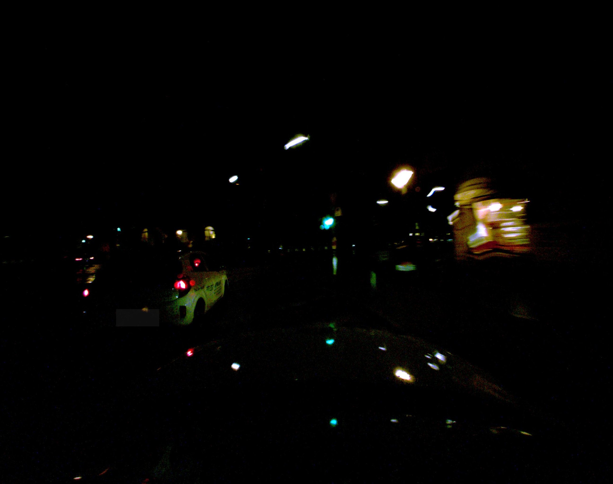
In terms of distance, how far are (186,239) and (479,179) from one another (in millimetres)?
34892

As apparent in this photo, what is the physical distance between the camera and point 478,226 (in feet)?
32.4

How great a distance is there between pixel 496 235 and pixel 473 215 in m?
1.08

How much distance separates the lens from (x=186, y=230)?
32.8 metres

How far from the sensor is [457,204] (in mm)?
7629

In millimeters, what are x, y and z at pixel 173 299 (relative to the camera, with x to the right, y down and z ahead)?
(-2039, 858, 3408)

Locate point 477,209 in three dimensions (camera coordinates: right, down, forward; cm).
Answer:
(614, -112, 844)

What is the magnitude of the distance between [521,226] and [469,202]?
4.91ft

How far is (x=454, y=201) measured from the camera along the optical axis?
25.4ft

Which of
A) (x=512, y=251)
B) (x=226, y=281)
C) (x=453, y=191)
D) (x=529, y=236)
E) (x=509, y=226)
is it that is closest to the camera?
(x=226, y=281)

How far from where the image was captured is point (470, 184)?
735 centimetres

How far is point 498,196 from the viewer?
676cm

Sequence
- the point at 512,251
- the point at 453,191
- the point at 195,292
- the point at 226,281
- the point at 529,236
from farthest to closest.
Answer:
the point at 453,191 → the point at 512,251 → the point at 529,236 → the point at 226,281 → the point at 195,292

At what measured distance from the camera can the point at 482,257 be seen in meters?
7.96

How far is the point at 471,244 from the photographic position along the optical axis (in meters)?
8.51

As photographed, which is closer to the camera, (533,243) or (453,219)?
(533,243)

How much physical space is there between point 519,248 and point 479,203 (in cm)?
223

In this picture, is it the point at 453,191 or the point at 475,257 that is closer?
the point at 475,257

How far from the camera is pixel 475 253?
8210mm

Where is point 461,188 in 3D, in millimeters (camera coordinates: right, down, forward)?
(5001, -1700, 7618)

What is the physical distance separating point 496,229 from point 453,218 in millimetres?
1501

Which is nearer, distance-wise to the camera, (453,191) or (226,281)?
(226,281)

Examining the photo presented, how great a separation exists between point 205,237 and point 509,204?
3321 cm
